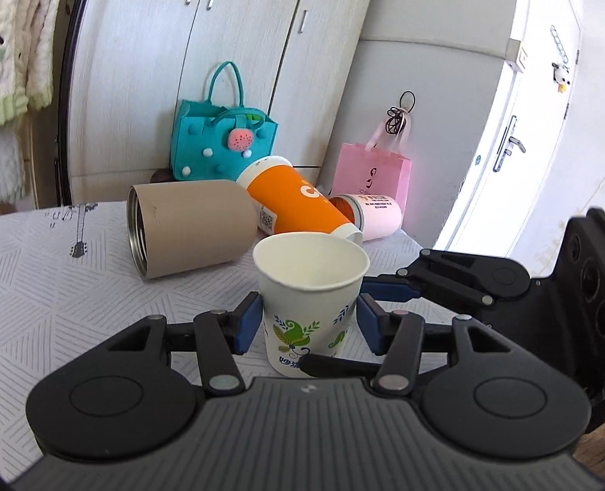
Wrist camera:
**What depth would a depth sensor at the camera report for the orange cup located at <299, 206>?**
It's roughly 278 mm from the lens.

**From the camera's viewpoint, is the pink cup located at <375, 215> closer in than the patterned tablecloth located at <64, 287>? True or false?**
False.

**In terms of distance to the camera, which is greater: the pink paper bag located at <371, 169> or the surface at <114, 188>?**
The pink paper bag located at <371, 169> sits farther back.

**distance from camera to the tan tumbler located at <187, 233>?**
The depth is 199 mm.

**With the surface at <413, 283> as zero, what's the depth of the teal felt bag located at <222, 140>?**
Roughly 544 mm farther from the camera.

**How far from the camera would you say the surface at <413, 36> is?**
Maybe 801 mm.

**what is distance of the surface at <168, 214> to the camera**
Roughly 188 mm.

